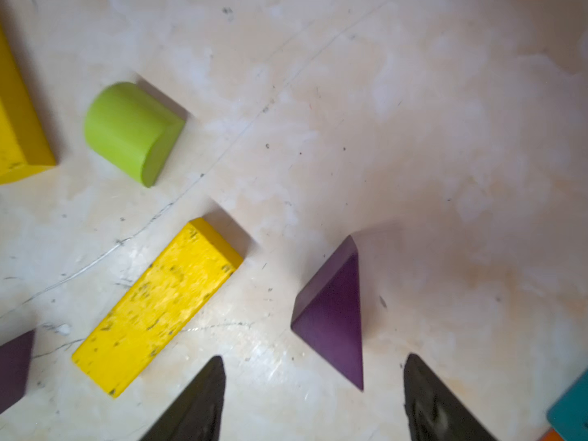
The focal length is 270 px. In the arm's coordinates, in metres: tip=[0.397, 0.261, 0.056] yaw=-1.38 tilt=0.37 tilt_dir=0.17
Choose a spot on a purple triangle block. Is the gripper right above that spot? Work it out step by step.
Purple triangle block: pixel (326, 312)
Going straight down, the gripper lands at: (309, 347)
Gap right in the picture ≈ 0.007 m
Gap up in the picture ≈ 0.014 m
Picture right, in the arm's axes = (cos(yaw), sin(yaw)) = (cos(-1.38), sin(-1.38)) = (0.190, -0.982)
Picture up, in the arm's axes = (-sin(yaw), cos(yaw)) = (0.982, 0.190)
Move = gap right × picture right + gap up × picture up = 0.007 × (0.190, -0.982) + 0.014 × (0.982, 0.190) = (0.015, -0.004) m
Target = tip + move = (0.397, 0.261) + (0.015, -0.004) = (0.412, 0.257) m
Length of the move = √(0.015² + (-0.004)²) = 0.016 m
Lined up (within 0.02 m)? 0.016 < 0.02, so yes
